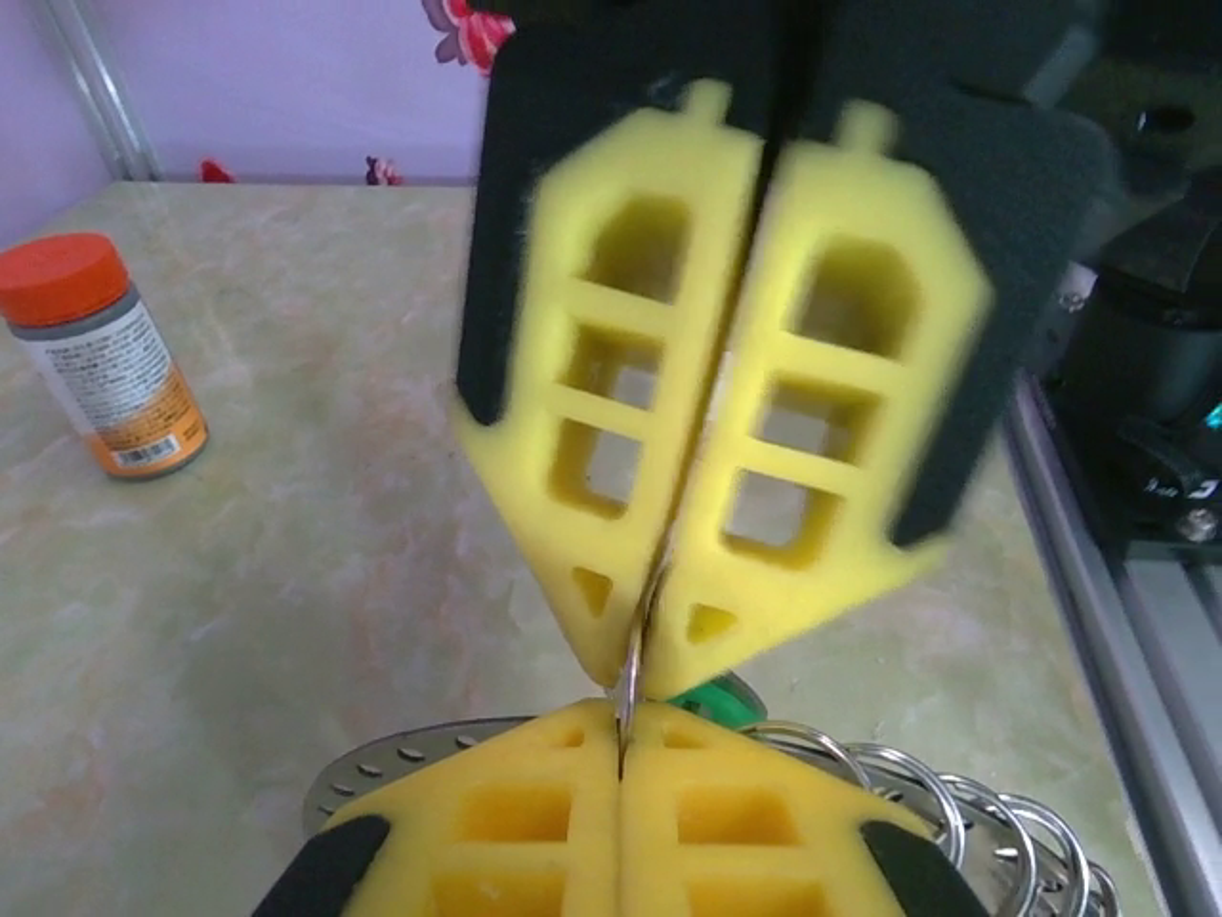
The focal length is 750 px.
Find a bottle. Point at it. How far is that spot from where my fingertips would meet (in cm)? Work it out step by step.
Where the fingertips would meet: pixel (619, 692), depth ≈ 9.5 cm
Bottle: pixel (69, 300), depth ≈ 31.0 cm
Ahead = object depth - fingertip depth = 31.0 - 9.5 = 21.5 cm
Right of the fingertips ≈ -22.7 cm
Down from the fingertips ≈ -9.5 cm
Straight-line distance = √(ahead² + right² + down²) = √(21.5² + (-22.7)² + (-9.5)²) = 32.7 cm
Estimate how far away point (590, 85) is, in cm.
6.7
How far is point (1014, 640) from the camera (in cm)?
28.4
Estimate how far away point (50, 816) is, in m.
0.249
